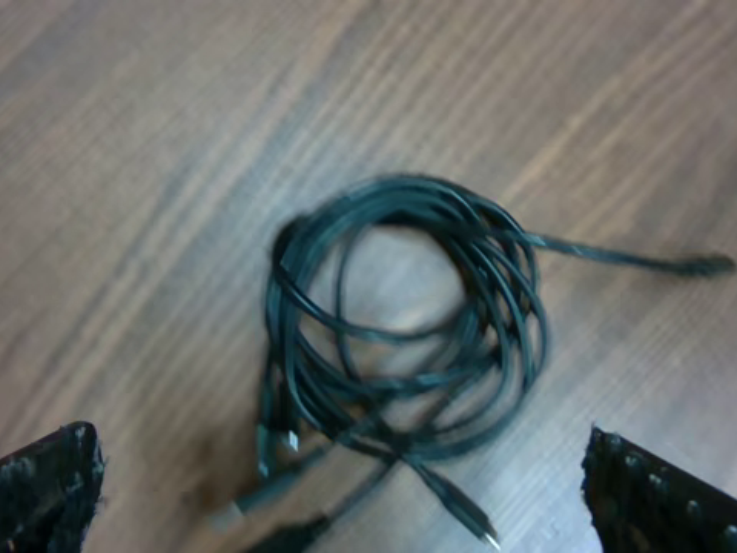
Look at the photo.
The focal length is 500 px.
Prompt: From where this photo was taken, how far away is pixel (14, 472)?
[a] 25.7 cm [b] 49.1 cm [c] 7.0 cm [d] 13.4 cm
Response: [c]

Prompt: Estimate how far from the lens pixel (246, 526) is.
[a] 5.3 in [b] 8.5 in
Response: [b]

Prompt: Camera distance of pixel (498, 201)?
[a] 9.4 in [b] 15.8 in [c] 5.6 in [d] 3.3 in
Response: [a]

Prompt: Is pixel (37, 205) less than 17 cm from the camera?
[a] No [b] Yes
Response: [a]

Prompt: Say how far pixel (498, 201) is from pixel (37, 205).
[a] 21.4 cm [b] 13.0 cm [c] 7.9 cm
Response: [a]

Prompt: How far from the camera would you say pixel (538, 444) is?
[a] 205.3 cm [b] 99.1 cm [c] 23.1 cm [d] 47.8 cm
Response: [c]

